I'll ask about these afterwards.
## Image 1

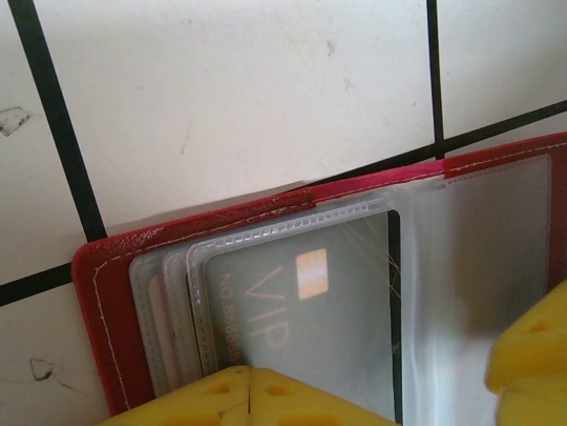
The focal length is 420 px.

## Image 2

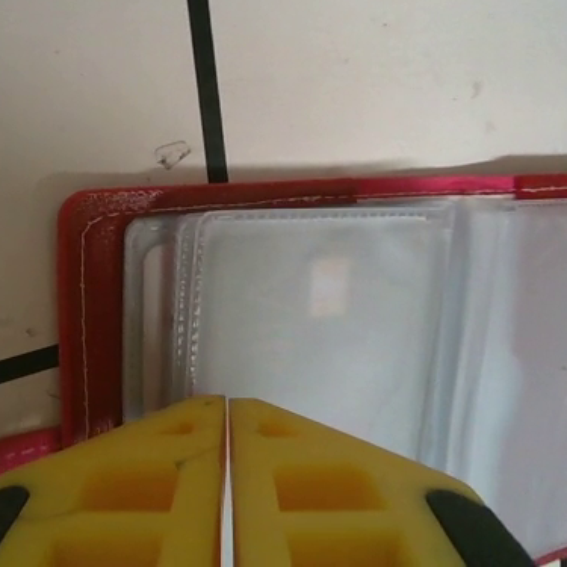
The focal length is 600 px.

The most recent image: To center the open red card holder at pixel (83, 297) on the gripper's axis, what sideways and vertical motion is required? left by 2.4 cm / up by 1.6 cm
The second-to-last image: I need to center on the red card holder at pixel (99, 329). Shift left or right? left
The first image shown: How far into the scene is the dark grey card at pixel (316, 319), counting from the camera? 10.0 cm
